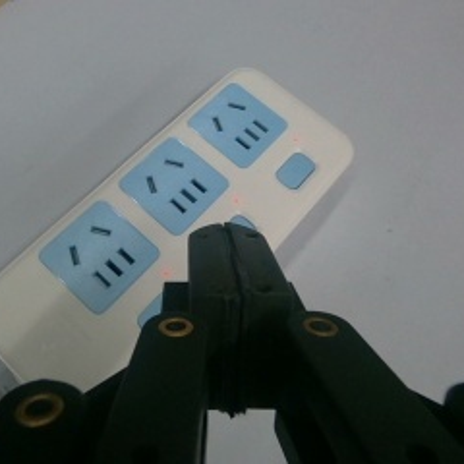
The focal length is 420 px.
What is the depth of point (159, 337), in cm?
6.8
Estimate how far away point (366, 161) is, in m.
0.22
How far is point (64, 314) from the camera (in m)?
0.15
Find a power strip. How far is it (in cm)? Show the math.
Pixel: (244, 161)
Edges: (10, 368), (310, 109)
Size in pixels = √((310 − 10)² + (368 − 109)²) = 396 px
Real size ≈ 16.6 cm
Distance = focal length × real size / size in pixels = 420 × 16.6 / 396 = 17.6 cm
